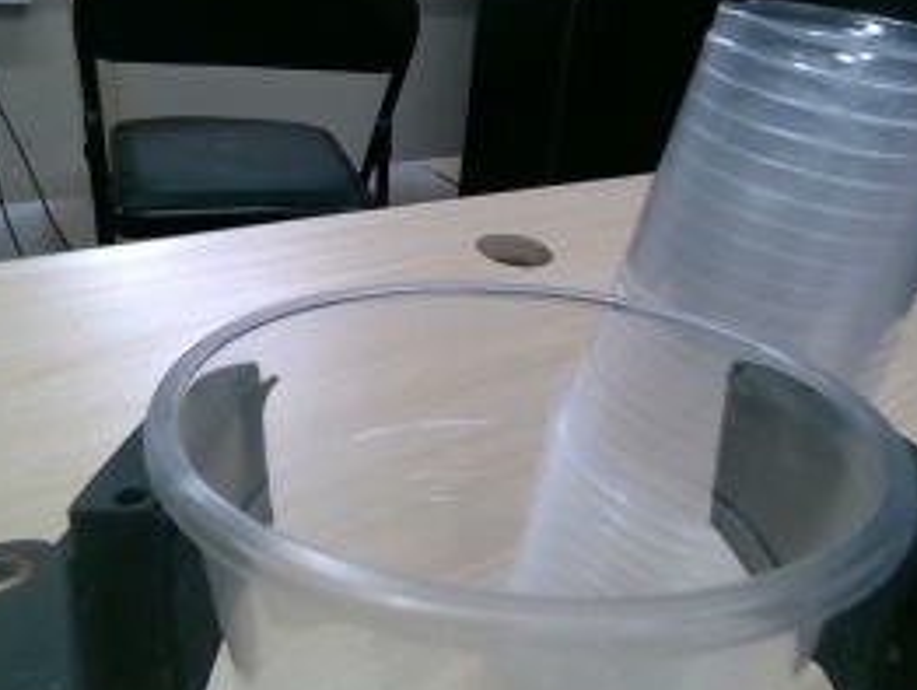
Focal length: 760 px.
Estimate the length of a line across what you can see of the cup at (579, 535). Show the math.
True size ≈ 6.3 cm
Opposite edges: (194, 535), (908, 535)
Apparent size = 908 − 194 = 714 px
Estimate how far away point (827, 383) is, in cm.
9.2
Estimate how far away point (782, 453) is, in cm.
9.9
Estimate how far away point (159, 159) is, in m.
1.158
